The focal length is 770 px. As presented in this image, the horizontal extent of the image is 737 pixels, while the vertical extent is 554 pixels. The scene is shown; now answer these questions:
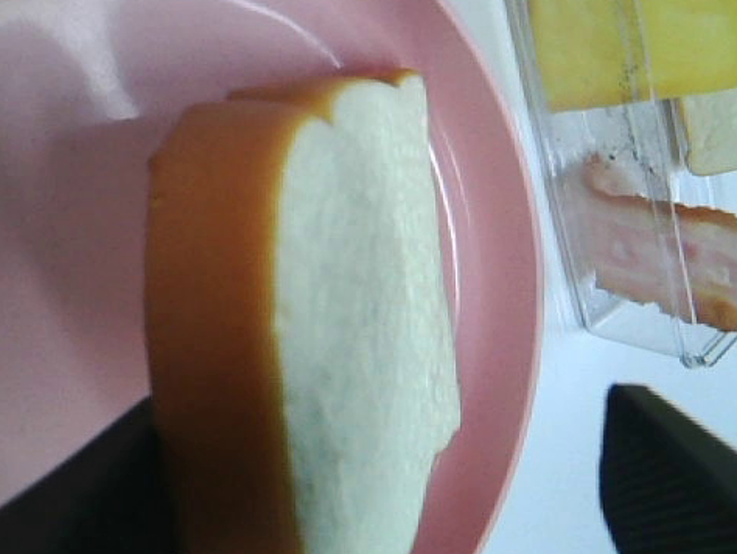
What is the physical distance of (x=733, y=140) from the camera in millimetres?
329

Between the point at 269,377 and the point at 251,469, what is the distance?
0.037 ft

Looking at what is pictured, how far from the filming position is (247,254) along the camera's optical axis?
0.296 ft

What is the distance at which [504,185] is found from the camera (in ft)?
0.77

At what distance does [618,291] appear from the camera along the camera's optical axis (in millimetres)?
292

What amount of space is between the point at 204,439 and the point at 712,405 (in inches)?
14.42

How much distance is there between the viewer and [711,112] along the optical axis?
329 mm

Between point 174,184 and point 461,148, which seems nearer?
point 174,184

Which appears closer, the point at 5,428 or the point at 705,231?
the point at 5,428

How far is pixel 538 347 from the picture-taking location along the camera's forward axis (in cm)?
24.1

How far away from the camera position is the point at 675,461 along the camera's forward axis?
95 mm

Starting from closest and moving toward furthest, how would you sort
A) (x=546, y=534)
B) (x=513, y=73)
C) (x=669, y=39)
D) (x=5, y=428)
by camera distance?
1. (x=5, y=428)
2. (x=669, y=39)
3. (x=513, y=73)
4. (x=546, y=534)

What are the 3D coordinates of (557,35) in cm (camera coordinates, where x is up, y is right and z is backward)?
(8.4, 6.6, -26.2)

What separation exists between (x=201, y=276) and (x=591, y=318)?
247 mm

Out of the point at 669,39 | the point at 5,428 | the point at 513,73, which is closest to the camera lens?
the point at 5,428

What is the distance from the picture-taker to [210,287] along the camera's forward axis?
0.296 ft

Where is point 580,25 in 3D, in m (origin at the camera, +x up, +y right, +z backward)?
(0.084, 0.071, -0.252)

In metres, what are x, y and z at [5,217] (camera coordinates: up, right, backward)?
(0.013, -0.076, -0.165)

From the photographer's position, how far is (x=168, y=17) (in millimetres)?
182

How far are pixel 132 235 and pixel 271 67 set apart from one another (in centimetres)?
5.7

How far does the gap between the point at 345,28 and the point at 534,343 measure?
0.365ft

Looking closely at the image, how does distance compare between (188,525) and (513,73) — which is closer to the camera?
(188,525)

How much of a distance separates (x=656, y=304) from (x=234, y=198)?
8.73 inches
